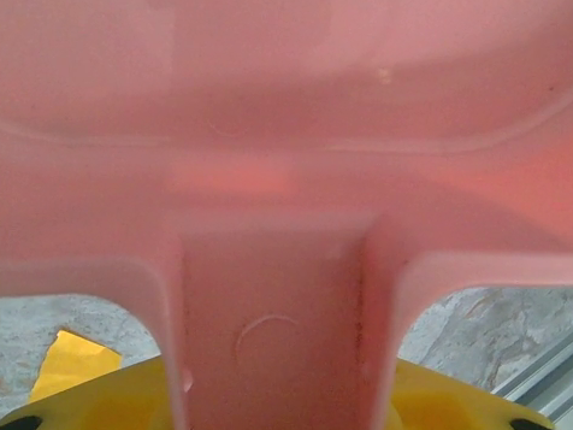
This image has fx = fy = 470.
Which is closer to the camera if you compare point (17, 366) and point (11, 190)?

point (11, 190)

So is point (401, 143) further from the camera than 10 centimeters, would you say? (yes/no)

no

Between point (430, 59) and point (401, 143), what's the distance?

1.5 centimeters

how far point (483, 298) from point (545, 219)

29.1 centimeters

Figure out whether point (545, 219) or point (483, 298) is nearer the camera.

point (545, 219)

From this vantage point, how far off is point (430, 59)?

7.7 centimeters

Depth of point (433, 408) from the viewer?

7.3 centimeters

